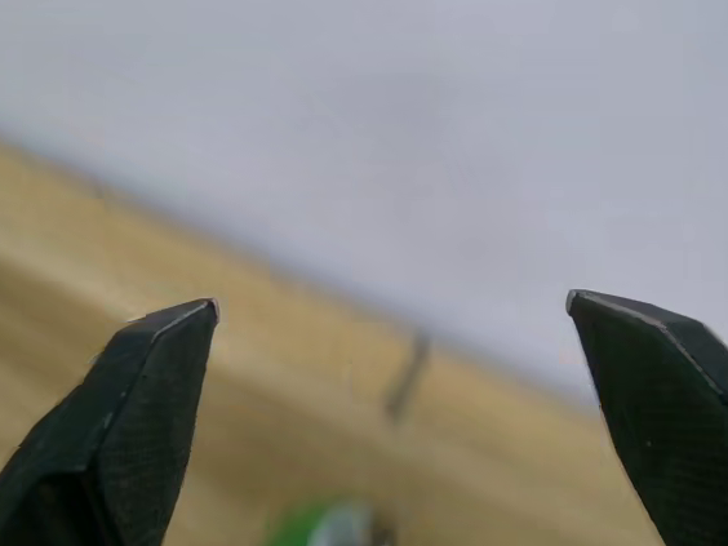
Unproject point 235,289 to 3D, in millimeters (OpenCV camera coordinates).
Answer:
(-66, 9, 259)

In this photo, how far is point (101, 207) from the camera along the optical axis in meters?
0.267

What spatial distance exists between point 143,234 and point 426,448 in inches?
7.08

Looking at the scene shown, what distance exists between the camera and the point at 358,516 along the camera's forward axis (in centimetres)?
20.5

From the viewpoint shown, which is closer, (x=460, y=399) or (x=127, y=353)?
(x=127, y=353)

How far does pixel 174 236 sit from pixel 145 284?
0.035 meters

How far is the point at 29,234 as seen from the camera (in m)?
0.244

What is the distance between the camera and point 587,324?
0.320ft

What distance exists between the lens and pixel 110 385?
2.61 inches

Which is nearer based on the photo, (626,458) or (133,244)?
(626,458)

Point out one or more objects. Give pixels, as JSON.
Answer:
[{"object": "bottle", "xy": [325, 537]}]

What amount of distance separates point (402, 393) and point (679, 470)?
7.17 inches

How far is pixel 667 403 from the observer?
2.89 inches

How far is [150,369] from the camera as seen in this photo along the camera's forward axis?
0.071 m

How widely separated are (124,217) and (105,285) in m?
0.047

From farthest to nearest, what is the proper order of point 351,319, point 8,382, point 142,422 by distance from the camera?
1. point 351,319
2. point 8,382
3. point 142,422

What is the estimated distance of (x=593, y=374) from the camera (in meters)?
0.097

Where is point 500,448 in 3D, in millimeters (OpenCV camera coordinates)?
(65, 84, 242)
